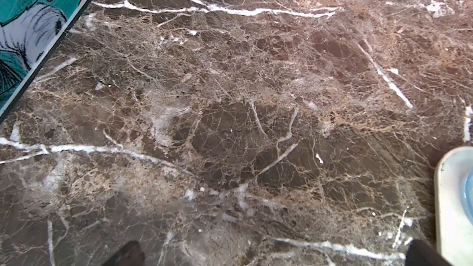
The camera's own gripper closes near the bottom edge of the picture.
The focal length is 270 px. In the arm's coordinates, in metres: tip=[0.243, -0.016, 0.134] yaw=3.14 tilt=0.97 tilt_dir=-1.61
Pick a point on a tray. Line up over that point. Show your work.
Tray: at (451, 201)
Spot straight below the gripper: (259, 259)
Error right in the picture ≈ 0.159 m
Error up in the picture ≈ 0.038 m
Picture right, in the arm's axes = (cos(yaw), sin(yaw)) = (cos(3.14), sin(3.14)) = (-1.000, 0.002)
Picture up, in the arm's axes = (-sin(yaw), cos(yaw)) = (-0.002, -1.000)
Move = error right × picture right + error up × picture up = 0.159 × (-1.000, 0.002) + 0.038 × (-0.002, -1.000) = (-0.159, -0.038) m
New position = tip + move = (0.243, -0.016) + (-0.159, -0.038) = (0.084, -0.054) m
Distance to move = √((-0.159)² + (-0.038)²) = 0.163 m
Lined up to begin with (within 0.02 m)? 0.163 ≥ 0.02, so no
